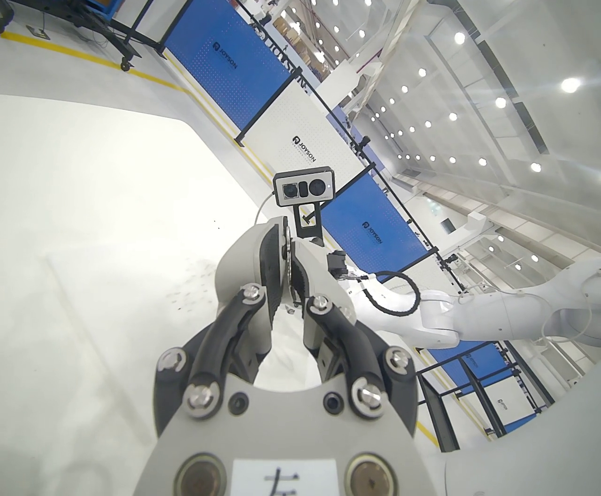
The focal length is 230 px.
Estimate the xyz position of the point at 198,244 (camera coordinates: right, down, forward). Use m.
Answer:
(-0.156, -0.006, 0.373)

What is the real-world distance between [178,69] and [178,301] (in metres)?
3.737

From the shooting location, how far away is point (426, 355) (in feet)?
14.427

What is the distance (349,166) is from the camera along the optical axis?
9.836 feet

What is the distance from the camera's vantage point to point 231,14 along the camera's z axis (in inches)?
94.08

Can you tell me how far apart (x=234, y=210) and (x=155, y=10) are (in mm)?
3344

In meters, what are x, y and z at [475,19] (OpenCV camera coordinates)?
(3.511, -4.366, 3.718)

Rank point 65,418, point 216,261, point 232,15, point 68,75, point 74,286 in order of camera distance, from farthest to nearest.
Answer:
point 232,15
point 68,75
point 216,261
point 74,286
point 65,418

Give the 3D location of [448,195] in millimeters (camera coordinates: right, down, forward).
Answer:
(4589, -1552, 6429)

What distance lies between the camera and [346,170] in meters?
3.025

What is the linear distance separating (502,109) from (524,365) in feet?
18.410

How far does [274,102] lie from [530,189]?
602.4 centimetres

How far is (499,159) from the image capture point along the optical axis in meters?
5.048

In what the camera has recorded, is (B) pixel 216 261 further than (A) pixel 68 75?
No

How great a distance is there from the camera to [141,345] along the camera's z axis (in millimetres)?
226

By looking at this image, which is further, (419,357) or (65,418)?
(419,357)

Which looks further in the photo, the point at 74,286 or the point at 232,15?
the point at 232,15

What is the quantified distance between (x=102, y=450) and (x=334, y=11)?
27.419 ft

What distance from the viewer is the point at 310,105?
273.0 cm

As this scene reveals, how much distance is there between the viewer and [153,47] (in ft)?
8.471

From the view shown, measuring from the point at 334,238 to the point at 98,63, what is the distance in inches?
125.95

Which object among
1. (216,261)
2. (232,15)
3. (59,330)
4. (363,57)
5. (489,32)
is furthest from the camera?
(363,57)

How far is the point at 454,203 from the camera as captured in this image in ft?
20.289
